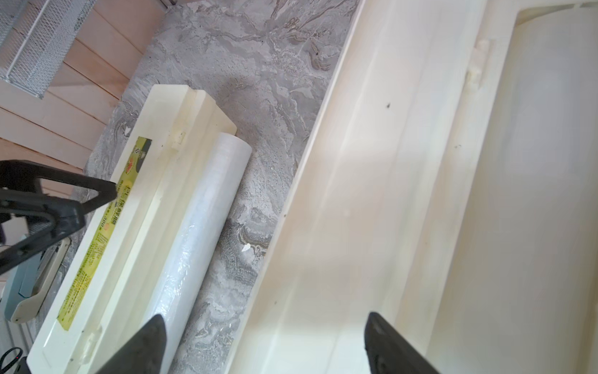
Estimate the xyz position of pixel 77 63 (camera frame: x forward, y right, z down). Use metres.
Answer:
(0.456, -0.470, -0.245)

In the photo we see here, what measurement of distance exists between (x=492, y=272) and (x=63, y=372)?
385 mm

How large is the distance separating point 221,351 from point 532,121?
0.34 m

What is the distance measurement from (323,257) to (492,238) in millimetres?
139

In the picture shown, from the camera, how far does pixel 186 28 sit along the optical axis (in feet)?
1.61

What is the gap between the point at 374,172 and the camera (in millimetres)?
156

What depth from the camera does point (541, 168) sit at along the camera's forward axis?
0.21m

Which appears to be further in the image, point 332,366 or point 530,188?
point 530,188

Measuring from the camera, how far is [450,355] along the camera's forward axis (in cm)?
19.2

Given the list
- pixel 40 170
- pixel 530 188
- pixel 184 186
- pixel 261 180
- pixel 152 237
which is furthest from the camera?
pixel 261 180

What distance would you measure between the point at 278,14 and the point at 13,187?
38.9 centimetres

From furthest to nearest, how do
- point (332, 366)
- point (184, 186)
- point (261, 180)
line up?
point (261, 180) → point (184, 186) → point (332, 366)

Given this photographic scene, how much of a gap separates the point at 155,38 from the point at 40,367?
0.61 metres

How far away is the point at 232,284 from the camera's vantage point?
27.2 cm

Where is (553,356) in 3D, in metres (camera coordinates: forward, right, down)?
(0.177, 0.160, 0.101)

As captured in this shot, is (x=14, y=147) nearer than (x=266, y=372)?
No

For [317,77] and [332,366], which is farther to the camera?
[317,77]

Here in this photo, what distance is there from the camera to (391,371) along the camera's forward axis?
8.1 cm

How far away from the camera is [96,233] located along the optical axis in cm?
25.0

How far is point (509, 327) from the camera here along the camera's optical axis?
187 millimetres

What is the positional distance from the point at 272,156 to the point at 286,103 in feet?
0.23

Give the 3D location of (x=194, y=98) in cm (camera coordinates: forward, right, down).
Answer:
(27.5, -12.5, -9.8)

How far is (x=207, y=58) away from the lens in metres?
0.43
